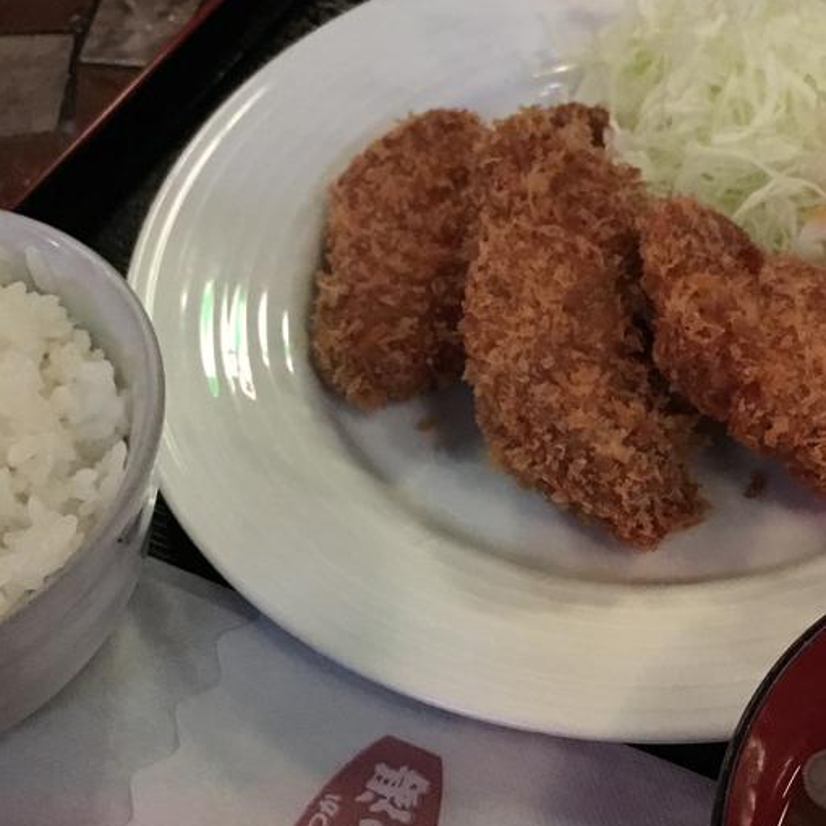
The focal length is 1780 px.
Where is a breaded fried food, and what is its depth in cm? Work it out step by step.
Position in the image: (569, 332)
Edge pixels: (520, 114), (624, 543)
Span in the image = sqrt((624 - 520)^2 + (543 - 114)^2) = 441 px
Actual span: about 9.1 cm
Depth = focal length * actual span / span in the image = 1780 * 9.1 / 441 = 36.7 cm
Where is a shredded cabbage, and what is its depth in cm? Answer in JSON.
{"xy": [768, 78], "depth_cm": 42.1}
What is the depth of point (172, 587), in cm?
33.9
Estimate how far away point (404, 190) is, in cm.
39.1
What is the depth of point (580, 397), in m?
0.355
